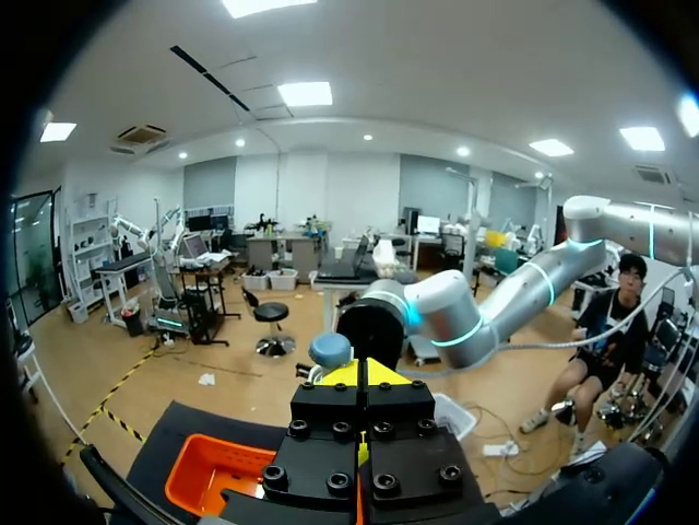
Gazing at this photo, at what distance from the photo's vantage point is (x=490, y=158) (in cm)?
366.1

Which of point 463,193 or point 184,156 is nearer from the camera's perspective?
point 184,156

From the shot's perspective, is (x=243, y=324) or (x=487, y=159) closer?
(x=243, y=324)

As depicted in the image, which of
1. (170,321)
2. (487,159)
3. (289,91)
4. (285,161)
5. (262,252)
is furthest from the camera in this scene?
(285,161)

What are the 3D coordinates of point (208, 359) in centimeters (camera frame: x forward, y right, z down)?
(159.1, -132.2, 73.9)

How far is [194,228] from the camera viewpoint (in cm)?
426.5

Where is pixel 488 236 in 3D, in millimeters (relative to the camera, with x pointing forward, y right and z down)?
(4326, 2686, -778)

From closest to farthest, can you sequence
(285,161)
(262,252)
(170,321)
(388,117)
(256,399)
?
(256,399)
(170,321)
(388,117)
(262,252)
(285,161)

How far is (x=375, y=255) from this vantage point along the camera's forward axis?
2.034 metres

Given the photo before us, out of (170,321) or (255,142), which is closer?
(170,321)

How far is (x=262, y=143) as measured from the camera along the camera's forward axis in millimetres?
3660

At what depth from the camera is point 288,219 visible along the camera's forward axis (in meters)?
4.523

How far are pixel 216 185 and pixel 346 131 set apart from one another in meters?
3.424

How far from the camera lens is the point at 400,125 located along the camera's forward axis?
9.432ft

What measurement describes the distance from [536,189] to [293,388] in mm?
7030

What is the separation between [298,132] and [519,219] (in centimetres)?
557.0

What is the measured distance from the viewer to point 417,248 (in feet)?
15.174

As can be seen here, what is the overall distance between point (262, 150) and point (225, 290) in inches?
119.56

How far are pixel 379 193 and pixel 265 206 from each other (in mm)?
2500

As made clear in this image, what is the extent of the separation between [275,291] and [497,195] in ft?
17.647

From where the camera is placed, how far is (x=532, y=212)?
4.963m

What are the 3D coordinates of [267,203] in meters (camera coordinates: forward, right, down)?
(4.656, -2.069, -1.535)

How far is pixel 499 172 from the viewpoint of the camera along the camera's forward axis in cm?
466.2
